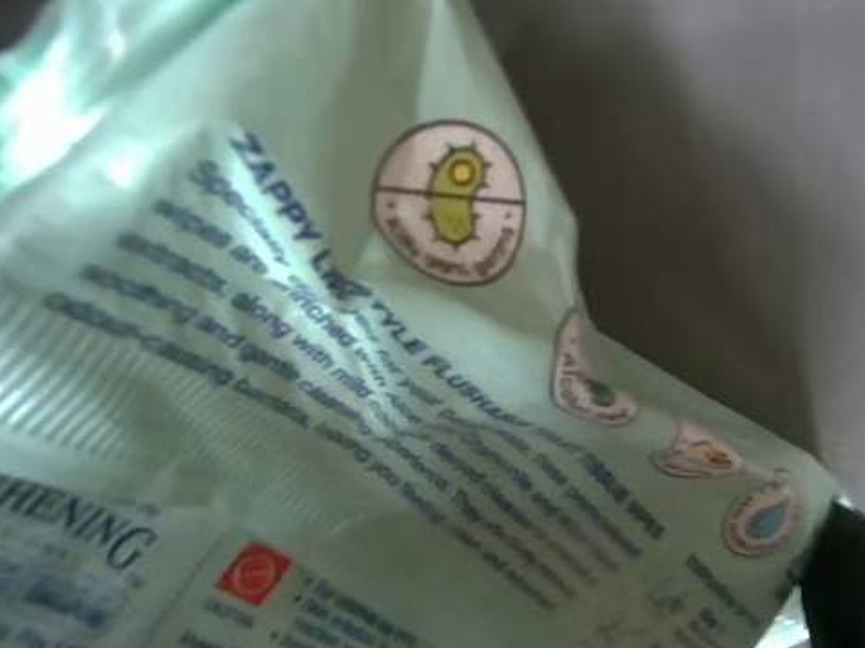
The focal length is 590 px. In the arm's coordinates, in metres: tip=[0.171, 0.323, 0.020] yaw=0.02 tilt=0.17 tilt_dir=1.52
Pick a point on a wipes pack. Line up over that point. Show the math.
Wipes pack: at (305, 441)
Spot straight below the gripper: (509, 537)
Error right in the picture ≈ -0.028 m
Error up in the picture ≈ 0.022 m
Picture right, in the arm's axes = (cos(yaw), sin(yaw)) = (cos(0.02), sin(0.02)) = (1.000, 0.020)
Picture up, in the arm's axes = (-sin(yaw), cos(yaw)) = (-0.020, 1.000)
Move = error right × picture right + error up × picture up = -0.028 × (1.000, 0.020) + 0.022 × (-0.020, 1.000) = (-0.028, 0.021) m
Goal = tip + move = (0.171, 0.323) + (-0.028, 0.021) = (0.143, 0.344) m
Length of the move = √((-0.028)² + 0.021²) = 0.035 m
Lined up before moving (within 0.02 m)? 0.035 ≥ 0.02, so no
